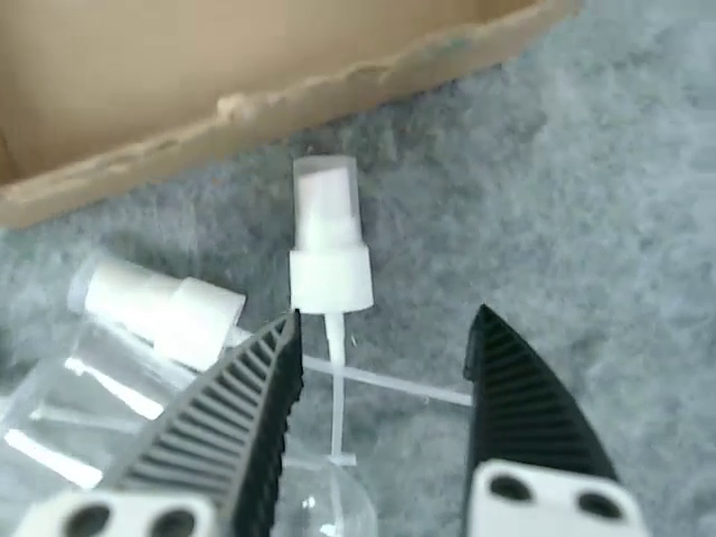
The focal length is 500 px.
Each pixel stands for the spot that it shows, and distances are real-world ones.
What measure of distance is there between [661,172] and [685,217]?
1.5 cm

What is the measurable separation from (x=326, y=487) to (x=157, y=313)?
7.2cm

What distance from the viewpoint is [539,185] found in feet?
0.491

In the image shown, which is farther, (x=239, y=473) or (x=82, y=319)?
(x=82, y=319)

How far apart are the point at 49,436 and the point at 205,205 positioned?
0.267 ft

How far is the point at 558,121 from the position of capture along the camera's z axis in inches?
5.86

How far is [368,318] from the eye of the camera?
150 mm

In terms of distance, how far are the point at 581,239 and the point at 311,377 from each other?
91mm

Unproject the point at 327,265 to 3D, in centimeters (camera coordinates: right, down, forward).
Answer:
(-0.8, -0.2, 13.3)

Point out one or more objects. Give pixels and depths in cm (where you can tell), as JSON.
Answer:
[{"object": "cardboard box", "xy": [336, 95]}, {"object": "grey carpet", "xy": [581, 168], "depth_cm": 15.0}]

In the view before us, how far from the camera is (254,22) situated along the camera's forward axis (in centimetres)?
14.3

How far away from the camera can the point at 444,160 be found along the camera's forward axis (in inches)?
5.82

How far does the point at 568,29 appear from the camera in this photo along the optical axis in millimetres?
147

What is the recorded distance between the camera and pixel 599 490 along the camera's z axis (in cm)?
7.5

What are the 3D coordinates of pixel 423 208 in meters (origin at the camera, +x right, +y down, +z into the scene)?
(0.020, -0.019, 0.148)

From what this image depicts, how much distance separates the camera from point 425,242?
0.149 m

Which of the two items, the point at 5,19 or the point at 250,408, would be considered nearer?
the point at 250,408

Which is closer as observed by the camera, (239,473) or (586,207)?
(239,473)
